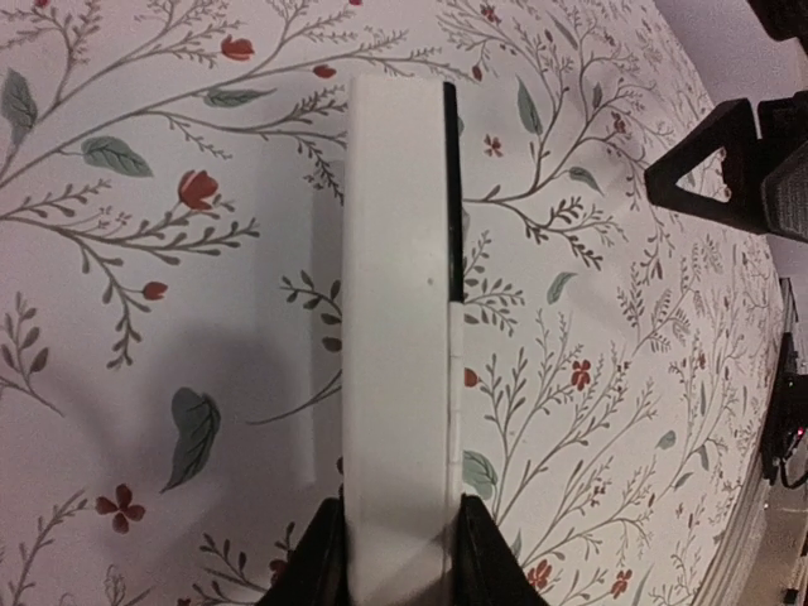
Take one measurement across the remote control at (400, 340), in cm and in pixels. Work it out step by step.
Actual size ≈ 2.3 cm
Edge pixels: (342, 340), (462, 340)
Size in the image = 462 - 342 = 120 px
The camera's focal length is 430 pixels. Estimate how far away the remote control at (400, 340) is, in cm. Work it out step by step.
Depth = focal length * actual size / size in the image = 430 * 2.3 / 120 = 8.2 cm
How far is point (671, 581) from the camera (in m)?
0.20
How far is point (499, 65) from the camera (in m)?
0.18
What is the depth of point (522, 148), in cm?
17.6
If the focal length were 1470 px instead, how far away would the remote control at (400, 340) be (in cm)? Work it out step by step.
Depth = focal length * actual size / size in the image = 1470 * 2.3 / 120 = 28.2 cm
